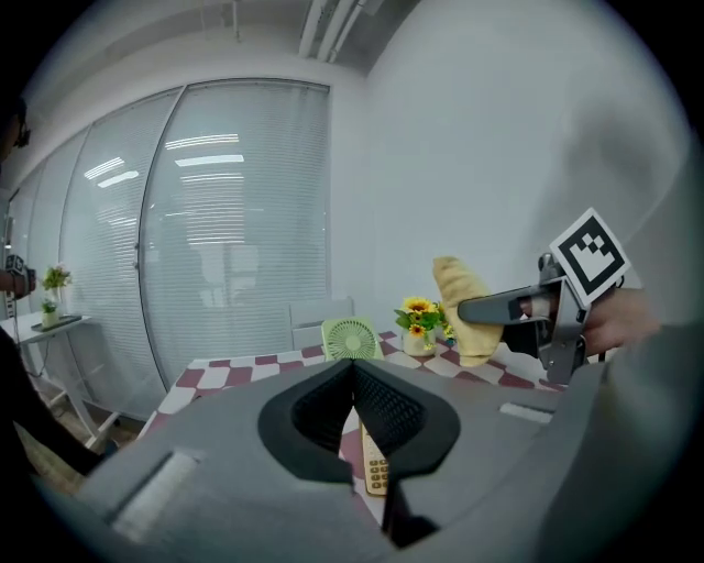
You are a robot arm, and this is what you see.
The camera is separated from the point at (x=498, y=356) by 0.339 m.
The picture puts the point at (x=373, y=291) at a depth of 0.969 m.
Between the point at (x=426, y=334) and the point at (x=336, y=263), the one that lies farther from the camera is the point at (x=336, y=263).
